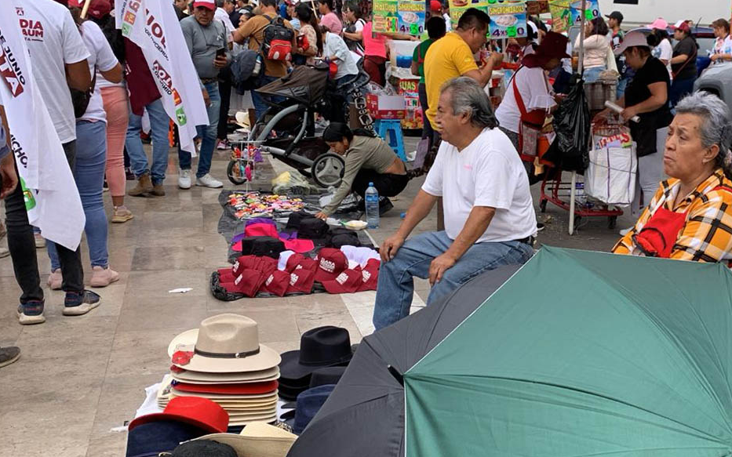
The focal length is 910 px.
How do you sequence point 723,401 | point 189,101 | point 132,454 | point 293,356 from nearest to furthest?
1. point 723,401
2. point 132,454
3. point 293,356
4. point 189,101

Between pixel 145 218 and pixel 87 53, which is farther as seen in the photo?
pixel 145 218

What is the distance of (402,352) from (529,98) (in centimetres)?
572

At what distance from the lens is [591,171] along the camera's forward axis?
8.06m

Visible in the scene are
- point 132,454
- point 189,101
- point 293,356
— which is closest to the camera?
point 132,454

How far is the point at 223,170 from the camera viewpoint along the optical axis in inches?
437

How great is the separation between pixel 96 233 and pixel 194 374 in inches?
107

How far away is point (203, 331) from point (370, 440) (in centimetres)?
165

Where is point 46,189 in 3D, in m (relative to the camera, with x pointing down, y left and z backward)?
(-0.22, 1.77, -5.16)

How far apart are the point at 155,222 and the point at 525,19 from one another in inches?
171

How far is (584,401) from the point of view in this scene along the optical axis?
6.74ft

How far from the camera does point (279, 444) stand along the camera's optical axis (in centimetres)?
331

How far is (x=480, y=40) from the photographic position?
301 inches

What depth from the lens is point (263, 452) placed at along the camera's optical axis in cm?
330

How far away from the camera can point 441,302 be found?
315cm

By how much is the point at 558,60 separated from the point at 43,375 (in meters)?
5.29

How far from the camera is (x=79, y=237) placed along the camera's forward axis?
550 cm

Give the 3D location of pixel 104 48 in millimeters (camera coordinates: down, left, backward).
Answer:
(-1254, 1811, -6412)

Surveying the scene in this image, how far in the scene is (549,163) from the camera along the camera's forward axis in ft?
27.2

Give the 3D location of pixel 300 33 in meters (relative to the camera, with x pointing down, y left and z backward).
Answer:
(-2.80, 0.93, -13.05)

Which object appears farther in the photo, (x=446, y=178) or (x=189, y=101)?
(x=189, y=101)

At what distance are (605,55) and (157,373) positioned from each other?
6278mm
